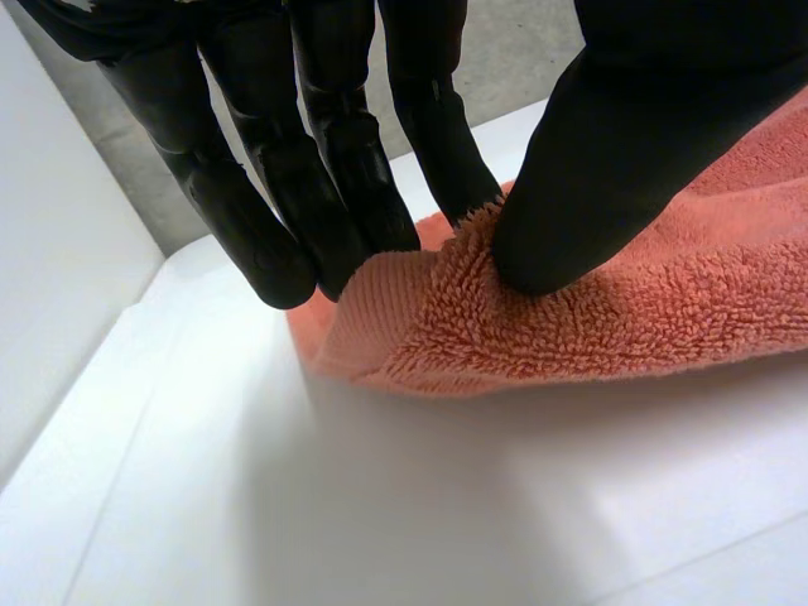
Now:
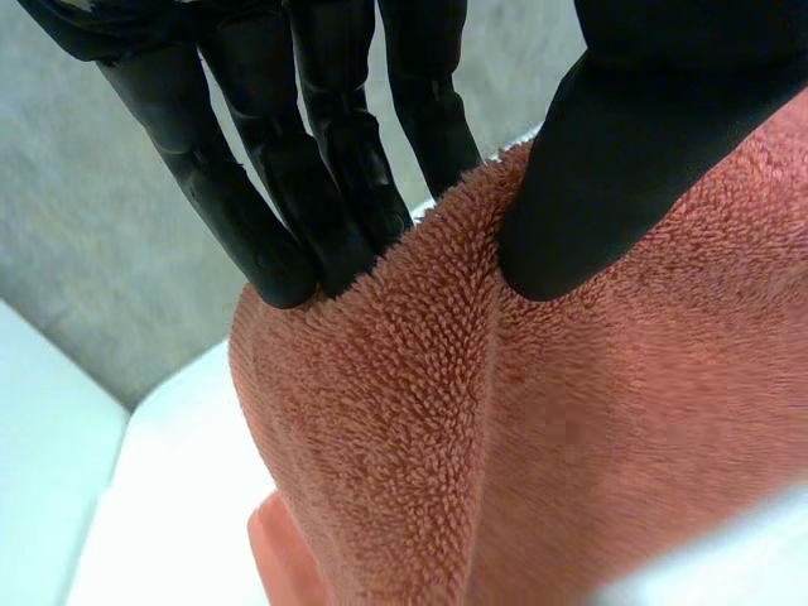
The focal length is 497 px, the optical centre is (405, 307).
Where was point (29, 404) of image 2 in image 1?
[71, 199]
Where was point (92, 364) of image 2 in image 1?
[138, 196]
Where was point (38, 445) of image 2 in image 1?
[73, 238]
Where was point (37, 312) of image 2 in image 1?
[94, 124]
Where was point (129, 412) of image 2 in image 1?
[164, 255]
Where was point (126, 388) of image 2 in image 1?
[165, 233]
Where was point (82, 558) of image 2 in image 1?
[97, 356]
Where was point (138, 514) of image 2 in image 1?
[163, 325]
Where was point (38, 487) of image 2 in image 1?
[66, 274]
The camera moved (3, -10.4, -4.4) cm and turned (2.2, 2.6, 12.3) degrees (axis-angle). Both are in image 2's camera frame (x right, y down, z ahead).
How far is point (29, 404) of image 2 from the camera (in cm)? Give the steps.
Match in image 1: (71, 199)
Lens distortion: small
With the camera's turn undone = (71, 199) rotated by (-2.2, -2.6, -12.3) degrees = (25, 293)
Parallax in y = 293 - 404 = -111 px
Pixels from centre = 293 - 307 = -14 px
Depth = (focal length × move down - pixels from centre × move ahead) / parallax = (497 × (-10.4) - (-14) × (-4.4)) / (-111) = (-5168.8 - 61.6) / (-111) = -5230.4 / (-111) = 47.1 cm
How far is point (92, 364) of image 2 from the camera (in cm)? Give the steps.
Match in image 1: (138, 196)
Lens distortion: small
With the camera's turn undone = (138, 196) rotated by (-2.2, -2.6, -12.3) degrees = (94, 276)
Parallax in y = 276 - 364 = -88 px
Pixels from centre = 276 - 307 = -31 px
Depth = (focal length × move down - pixels from centre × move ahead) / parallax = (497 × (-10.4) - (-31) × (-4.4)) / (-88) = (-5168.8 - 136.4) / (-88) = -5305.2 / (-88) = 60.3 cm
